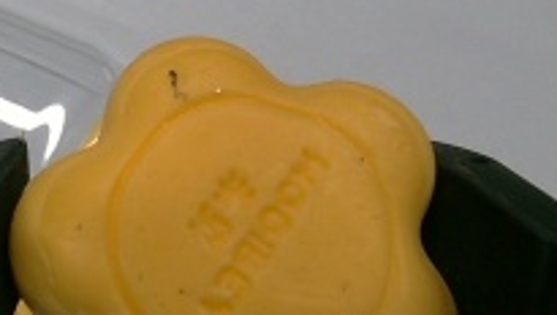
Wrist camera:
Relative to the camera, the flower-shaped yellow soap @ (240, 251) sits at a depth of 7.2cm.
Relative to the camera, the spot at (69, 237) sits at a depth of 7.1cm.
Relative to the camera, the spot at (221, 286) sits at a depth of 7.1cm.
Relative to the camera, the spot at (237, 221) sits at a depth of 7.3cm.
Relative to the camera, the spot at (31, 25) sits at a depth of 22.7cm.
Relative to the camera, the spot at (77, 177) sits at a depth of 7.4cm.
